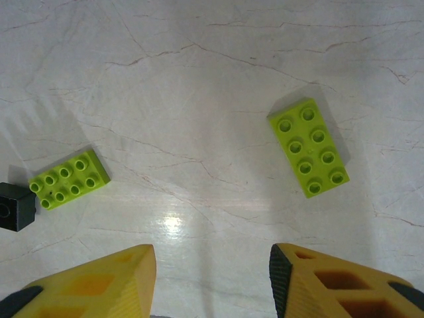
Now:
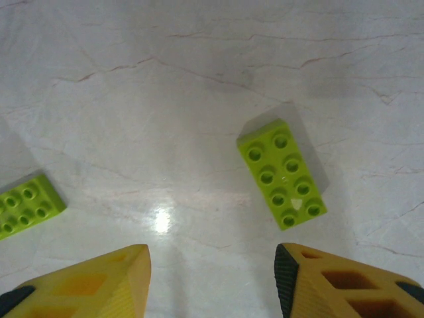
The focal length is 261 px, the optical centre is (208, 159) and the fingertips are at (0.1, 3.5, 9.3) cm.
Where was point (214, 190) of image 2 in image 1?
[244, 163]
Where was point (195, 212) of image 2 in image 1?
[227, 184]
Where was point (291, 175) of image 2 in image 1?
[318, 145]
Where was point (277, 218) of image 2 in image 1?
[303, 186]
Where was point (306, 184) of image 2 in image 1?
[331, 153]
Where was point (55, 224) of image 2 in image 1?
[98, 195]
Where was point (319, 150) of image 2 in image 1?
[341, 126]
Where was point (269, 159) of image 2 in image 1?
[297, 131]
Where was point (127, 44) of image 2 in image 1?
[172, 32]
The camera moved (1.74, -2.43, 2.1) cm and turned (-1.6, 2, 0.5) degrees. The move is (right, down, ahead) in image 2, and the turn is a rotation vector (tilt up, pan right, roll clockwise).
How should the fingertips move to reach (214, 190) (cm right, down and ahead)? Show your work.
Match in image 1: (244, 163)
Lens distortion: small
Without the rotation = (244, 163) rotated by (1.6, -2, -0.5) degrees = (235, 155)
Parallax in y = 155 - 190 = -35 px
Pixels from centre = 155 - 159 = -4 px
Depth = (focal length * move down - pixels from centre * move ahead) / parallax = (261 * (-2.43) - (-4) * 2.1) / (-35) = (-634.23 - (-8.4)) / (-35) = -625.83 / (-35) = 17.9 cm
Right of the camera = (x - centre x) * depth / focal length = (214 - 208) * 17.9 / 261 = 0.4 cm
Down from the camera = (y - centre y) * depth / focal length = (190 - 159) * 17.9 / 261 = 2.1 cm
From the fingertips = (right, down, depth) - fingertips = (0.4, 2.1, 17.9) - (0.1, 3.5, 9.3) = (0.3, -1.4, 8.6) cm
Between the fingers? no
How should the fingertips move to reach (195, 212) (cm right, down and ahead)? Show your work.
Match in image 1: (227, 184)
Lens distortion: small
Without the rotation = (227, 184) rotated by (1.6, -2, -0.5) degrees = (218, 176)
Parallax in y = 176 - 212 = -36 px
Pixels from centre = 176 - 159 = 17 px
Depth = (focal length * move down - pixels from centre * move ahead) / parallax = (261 * (-2.43) - 17 * 2.1) / (-36) = (-634.23 - 35.7) / (-36) = -669.93 / (-36) = 18.6 cm
Right of the camera = (x - centre x) * depth / focal length = (195 - 208) * 18.6 / 261 = -0.9 cm
Down from the camera = (y - centre y) * depth / focal length = (212 - 159) * 18.6 / 261 = 3.8 cm
From the fingertips = (right, down, depth) - fingertips = (-0.9, 3.8, 18.6) - (0.1, 3.5, 9.3) = (-1.0, 0.3, 9.3) cm
Between the fingers? no
